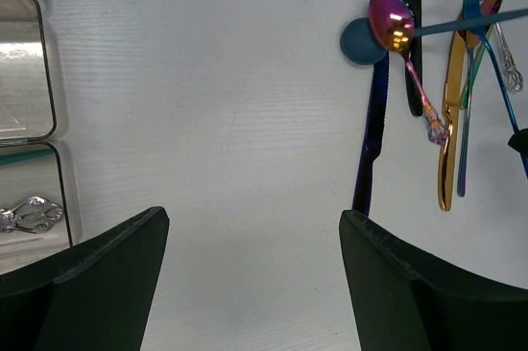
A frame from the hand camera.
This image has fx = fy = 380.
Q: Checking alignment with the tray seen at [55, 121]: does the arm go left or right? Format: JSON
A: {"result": "left"}
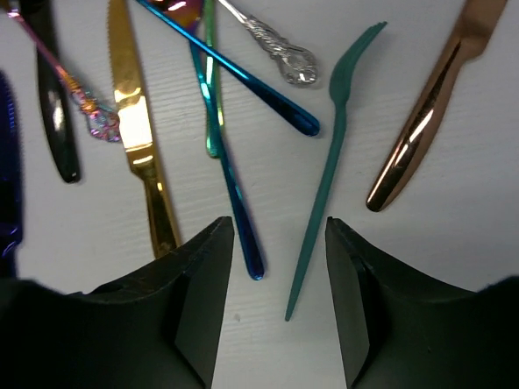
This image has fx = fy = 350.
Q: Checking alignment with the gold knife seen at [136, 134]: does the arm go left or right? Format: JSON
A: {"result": "left"}
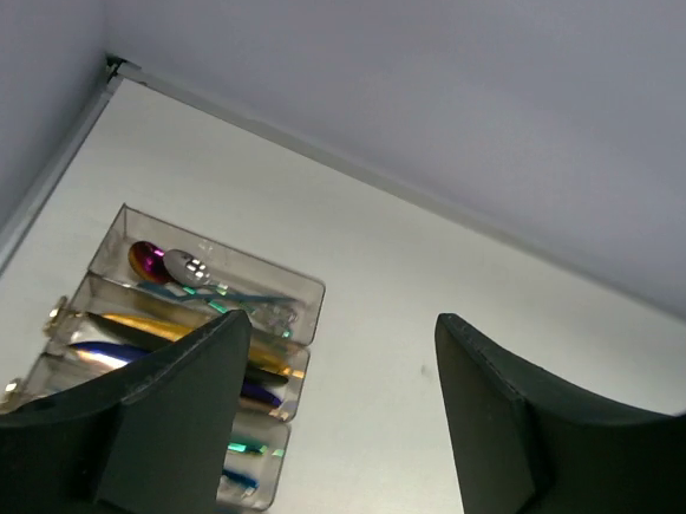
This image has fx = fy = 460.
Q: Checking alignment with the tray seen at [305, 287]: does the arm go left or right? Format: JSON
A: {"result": "left"}
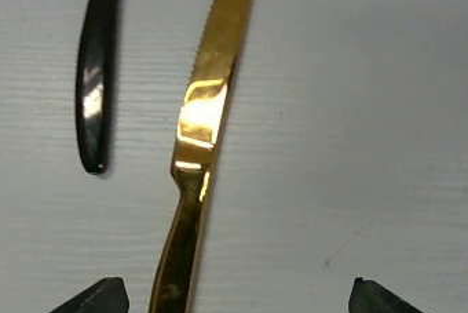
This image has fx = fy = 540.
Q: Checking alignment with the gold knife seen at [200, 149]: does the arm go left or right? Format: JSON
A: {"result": "left"}
